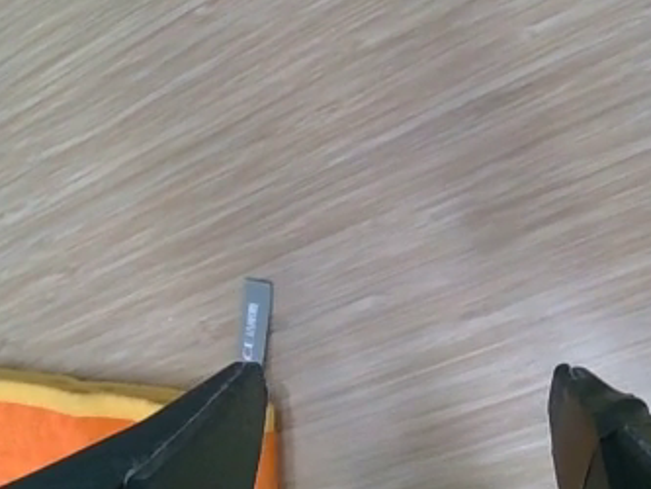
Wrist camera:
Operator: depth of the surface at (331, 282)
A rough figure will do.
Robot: 31 cm
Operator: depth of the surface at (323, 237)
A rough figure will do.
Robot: 30 cm
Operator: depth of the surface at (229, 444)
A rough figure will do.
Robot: 12 cm
